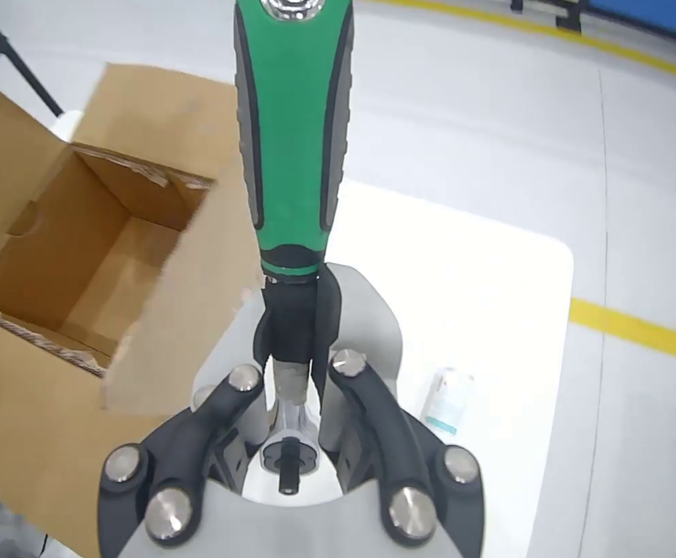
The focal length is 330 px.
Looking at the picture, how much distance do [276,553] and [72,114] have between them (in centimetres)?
85.8

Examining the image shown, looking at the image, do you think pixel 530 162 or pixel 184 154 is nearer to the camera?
pixel 184 154

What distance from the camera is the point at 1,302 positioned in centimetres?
35.3

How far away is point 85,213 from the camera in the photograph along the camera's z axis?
428 mm

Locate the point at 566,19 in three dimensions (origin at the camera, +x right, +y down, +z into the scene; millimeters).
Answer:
(1317, -1478, 1813)

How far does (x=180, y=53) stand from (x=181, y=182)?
180.6cm

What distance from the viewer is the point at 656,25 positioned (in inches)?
65.77

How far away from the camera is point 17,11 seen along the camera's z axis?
180.4 cm

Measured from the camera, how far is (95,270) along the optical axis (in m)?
0.473

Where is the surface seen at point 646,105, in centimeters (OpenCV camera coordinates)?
(156.6, -87.1, 162.7)

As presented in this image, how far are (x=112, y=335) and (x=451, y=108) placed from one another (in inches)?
65.01

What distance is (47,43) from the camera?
5.445 feet

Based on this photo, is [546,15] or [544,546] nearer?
[544,546]

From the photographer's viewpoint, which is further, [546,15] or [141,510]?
[546,15]

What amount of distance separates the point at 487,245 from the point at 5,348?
60.5cm

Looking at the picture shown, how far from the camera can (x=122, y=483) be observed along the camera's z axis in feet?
0.201

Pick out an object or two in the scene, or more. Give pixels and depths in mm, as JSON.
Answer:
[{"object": "small white bottle", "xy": [449, 399], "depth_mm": 396}]

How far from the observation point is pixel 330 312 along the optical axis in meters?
0.103
